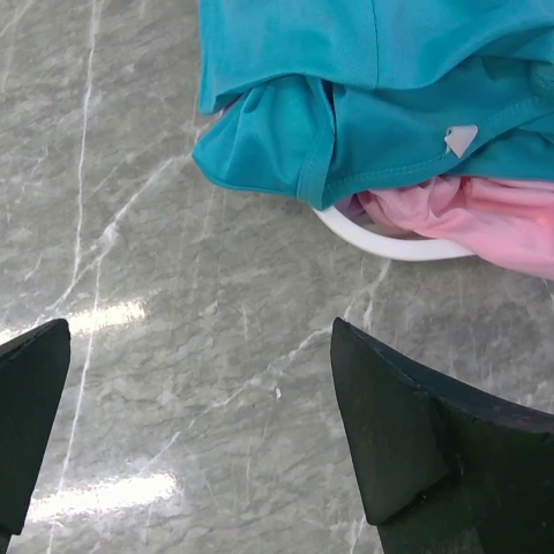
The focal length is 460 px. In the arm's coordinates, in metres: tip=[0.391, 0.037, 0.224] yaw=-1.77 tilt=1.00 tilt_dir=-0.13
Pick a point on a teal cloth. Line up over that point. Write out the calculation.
Teal cloth: at (346, 92)
Where the gripper would land: (235, 330)
Error right in the image: about 0.064 m
Error up in the image: about 0.117 m
Image right, in the arm's axes = (cos(yaw), sin(yaw)) = (cos(-1.77), sin(-1.77)) = (-0.198, -0.980)
Image up, in the arm's axes = (-sin(yaw), cos(yaw)) = (0.980, -0.198)
Move = error right * image right + error up * image up = 0.064 * (-0.198, -0.980) + 0.117 * (0.980, -0.198) = (0.102, -0.086) m
Goal = tip + move = (0.391, 0.037) + (0.102, -0.086) = (0.493, -0.049) m
Length of the move = sqrt(0.102^2 + (-0.086)^2) = 0.133 m
Already lined up (within 0.02 m)? 0.133 >= 0.02, so no
